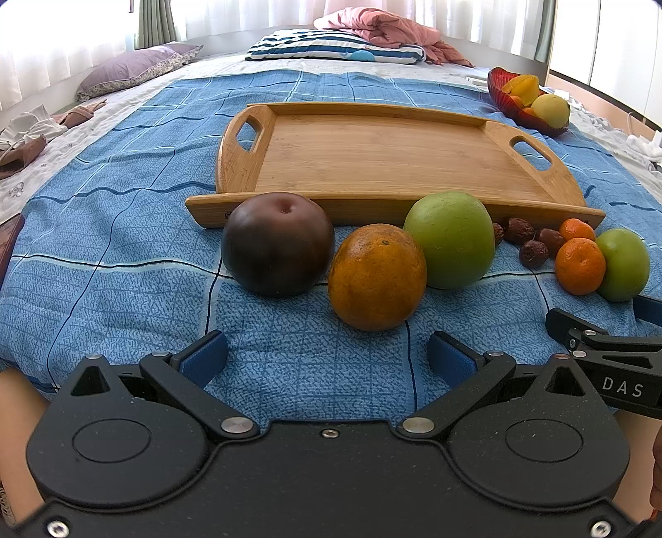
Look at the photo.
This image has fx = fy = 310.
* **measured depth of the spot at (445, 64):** 121.4 centimetres
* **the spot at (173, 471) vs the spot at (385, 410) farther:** the spot at (385, 410)
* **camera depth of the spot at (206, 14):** 120.5 centimetres
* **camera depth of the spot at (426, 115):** 39.1 centimetres
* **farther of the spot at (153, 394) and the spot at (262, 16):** the spot at (262, 16)
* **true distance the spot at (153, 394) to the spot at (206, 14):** 191.4 centimetres
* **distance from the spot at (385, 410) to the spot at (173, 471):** 10.2 centimetres
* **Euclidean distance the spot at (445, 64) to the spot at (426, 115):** 119.7 centimetres
